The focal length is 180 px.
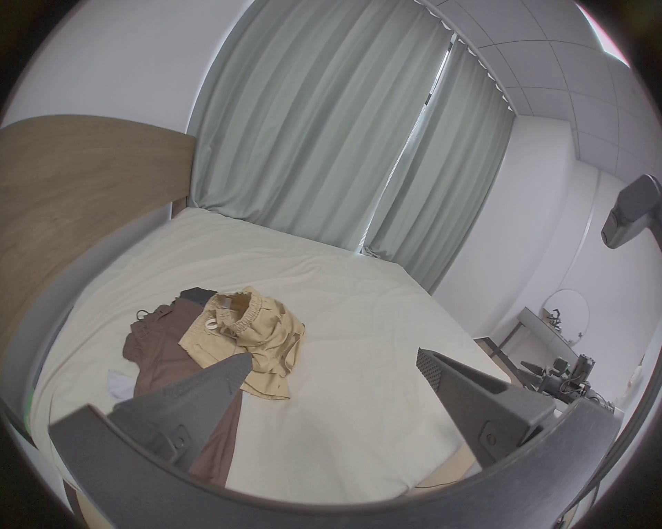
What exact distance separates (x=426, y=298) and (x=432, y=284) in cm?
100.2

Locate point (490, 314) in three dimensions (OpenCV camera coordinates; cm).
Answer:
(177.5, 55.9, 153.8)

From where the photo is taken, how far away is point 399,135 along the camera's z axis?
1169mm

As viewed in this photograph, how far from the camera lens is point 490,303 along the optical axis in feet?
5.11

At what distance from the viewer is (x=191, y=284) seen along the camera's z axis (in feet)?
1.66

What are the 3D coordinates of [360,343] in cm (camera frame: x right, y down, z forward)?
(10.9, 28.8, 61.4)

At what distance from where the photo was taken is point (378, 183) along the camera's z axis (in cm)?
134.5

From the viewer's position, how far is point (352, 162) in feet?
3.98

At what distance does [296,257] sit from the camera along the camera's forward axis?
102.5 cm

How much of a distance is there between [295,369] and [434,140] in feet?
6.02

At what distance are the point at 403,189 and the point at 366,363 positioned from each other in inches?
55.59

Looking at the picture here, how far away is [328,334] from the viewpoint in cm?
59.8

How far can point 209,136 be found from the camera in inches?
33.42

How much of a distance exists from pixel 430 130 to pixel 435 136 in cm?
6.9

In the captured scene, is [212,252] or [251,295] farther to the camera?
[212,252]

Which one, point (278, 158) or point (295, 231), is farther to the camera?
point (295, 231)

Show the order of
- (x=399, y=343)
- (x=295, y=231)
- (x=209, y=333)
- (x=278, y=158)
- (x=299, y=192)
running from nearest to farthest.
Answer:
(x=209, y=333) < (x=399, y=343) < (x=278, y=158) < (x=299, y=192) < (x=295, y=231)

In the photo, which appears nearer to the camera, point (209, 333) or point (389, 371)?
point (209, 333)

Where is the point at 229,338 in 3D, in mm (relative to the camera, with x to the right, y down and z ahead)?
(-251, 181, 388)

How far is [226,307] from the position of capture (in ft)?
1.48

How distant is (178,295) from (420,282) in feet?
7.35

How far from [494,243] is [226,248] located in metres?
2.50

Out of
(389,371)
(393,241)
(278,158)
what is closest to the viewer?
(389,371)
